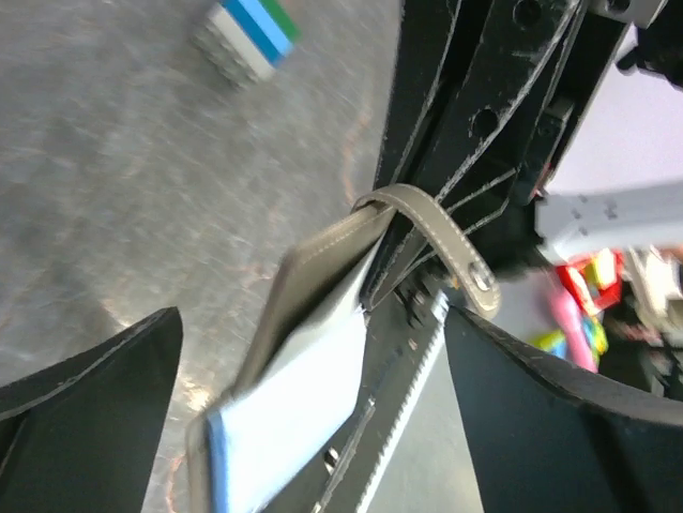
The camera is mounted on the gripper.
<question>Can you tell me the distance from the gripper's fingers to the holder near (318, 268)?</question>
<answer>approximately 0.024 m</answer>
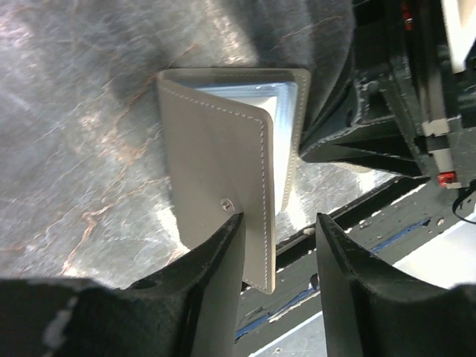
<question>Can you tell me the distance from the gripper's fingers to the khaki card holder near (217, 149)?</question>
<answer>approximately 0.043 m</answer>
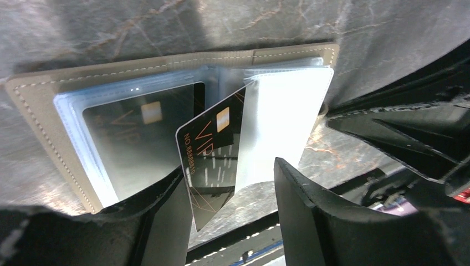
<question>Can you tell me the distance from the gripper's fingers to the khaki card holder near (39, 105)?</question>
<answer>approximately 0.101 m</answer>
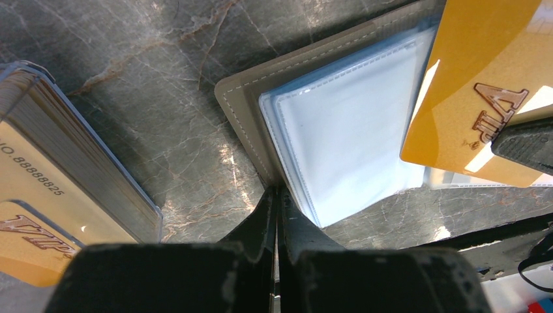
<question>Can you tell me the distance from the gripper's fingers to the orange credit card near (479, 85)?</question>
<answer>approximately 0.098 m</answer>
